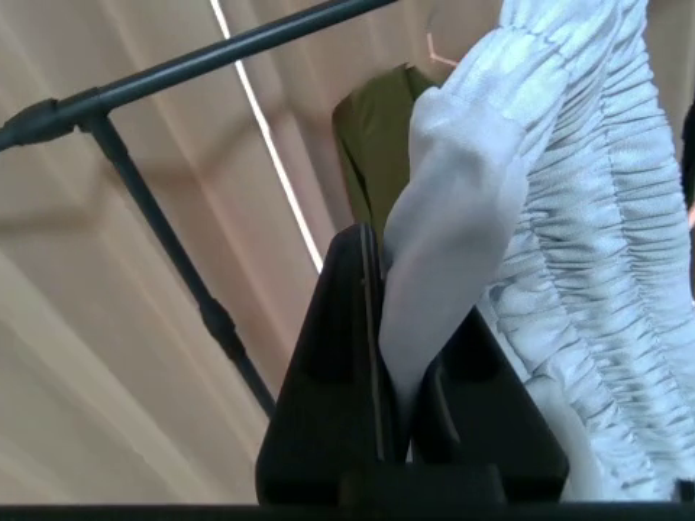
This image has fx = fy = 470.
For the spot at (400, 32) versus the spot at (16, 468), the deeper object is the spot at (16, 468).
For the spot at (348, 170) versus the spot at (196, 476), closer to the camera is the spot at (348, 170).
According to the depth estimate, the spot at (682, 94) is 873 mm from the camera.
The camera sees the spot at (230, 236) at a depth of 787 mm.
